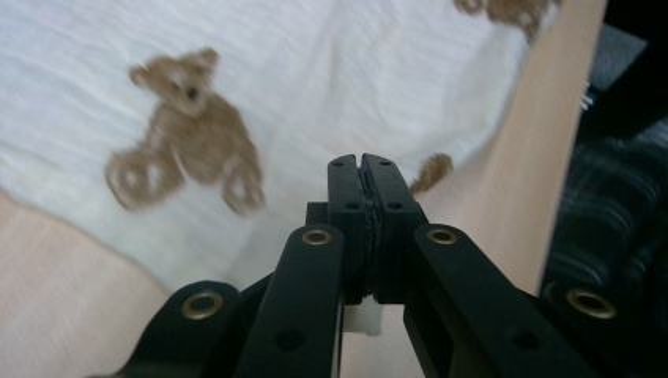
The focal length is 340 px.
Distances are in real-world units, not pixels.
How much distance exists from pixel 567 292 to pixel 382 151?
0.107m

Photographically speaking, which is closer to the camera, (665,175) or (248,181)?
(248,181)

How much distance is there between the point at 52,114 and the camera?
0.141 meters

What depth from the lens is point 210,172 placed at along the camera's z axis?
14.4cm

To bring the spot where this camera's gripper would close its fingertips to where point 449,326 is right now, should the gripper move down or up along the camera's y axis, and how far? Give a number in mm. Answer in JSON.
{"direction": "down", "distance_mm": 22}

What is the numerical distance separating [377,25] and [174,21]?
0.103 m

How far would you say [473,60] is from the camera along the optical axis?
0.188 meters

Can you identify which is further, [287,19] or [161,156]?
[287,19]

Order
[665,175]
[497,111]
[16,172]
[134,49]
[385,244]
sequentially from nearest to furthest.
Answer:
[385,244]
[16,172]
[134,49]
[497,111]
[665,175]

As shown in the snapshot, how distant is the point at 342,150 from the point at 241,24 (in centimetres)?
8.3

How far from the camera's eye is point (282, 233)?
0.140m

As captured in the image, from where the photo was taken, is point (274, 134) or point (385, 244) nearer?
point (385, 244)

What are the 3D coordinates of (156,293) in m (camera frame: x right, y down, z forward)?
(-0.066, 0.039, 0.126)

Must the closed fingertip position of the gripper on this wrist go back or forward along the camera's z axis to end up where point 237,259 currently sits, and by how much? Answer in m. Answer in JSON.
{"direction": "forward", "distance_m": 0.023}

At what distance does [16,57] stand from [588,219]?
338 mm

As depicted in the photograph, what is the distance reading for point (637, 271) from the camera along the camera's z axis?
0.221m

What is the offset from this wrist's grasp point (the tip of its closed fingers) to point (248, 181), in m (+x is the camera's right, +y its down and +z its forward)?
(-0.046, -0.005, 0.033)

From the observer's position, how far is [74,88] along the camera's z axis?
14.6cm

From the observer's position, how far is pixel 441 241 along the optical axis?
7.5 cm

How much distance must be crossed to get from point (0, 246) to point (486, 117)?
214mm

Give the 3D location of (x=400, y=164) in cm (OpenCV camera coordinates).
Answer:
(3.1, -1.1, 15.9)

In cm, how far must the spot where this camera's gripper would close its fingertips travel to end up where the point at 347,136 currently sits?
5.5

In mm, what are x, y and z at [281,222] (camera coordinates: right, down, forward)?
(-22, 14, 141)

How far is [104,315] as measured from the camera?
4.75 inches

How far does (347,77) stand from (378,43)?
3.0 centimetres

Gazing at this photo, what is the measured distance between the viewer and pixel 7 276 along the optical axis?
12.0 centimetres

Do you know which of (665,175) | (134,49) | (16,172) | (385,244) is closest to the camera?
(385,244)
